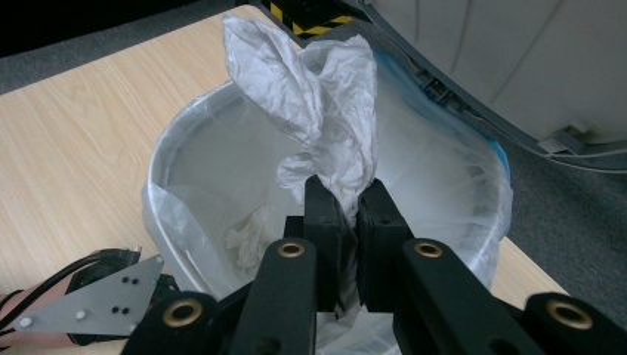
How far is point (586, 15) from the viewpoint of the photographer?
115mm

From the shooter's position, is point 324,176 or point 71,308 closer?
point 324,176

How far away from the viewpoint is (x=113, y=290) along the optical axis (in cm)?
23.3

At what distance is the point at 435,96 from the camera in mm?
232

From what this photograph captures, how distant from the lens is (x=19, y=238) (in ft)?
1.223

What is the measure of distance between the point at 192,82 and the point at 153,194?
402 millimetres

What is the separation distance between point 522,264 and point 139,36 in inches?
54.95

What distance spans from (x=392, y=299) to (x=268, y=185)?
0.287 metres

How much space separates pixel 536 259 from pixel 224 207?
50.66 inches

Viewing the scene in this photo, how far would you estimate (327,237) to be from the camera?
0.078 meters

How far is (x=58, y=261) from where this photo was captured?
36.8 cm

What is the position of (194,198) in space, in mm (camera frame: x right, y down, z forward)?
(-82, 15, 223)

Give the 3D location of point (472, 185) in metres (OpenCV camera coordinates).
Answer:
(0.110, 0.006, 0.222)

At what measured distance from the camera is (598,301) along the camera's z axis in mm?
1144

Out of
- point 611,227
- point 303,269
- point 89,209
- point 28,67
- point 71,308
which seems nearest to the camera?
point 303,269

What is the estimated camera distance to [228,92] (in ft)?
0.700

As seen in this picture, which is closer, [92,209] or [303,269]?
[303,269]
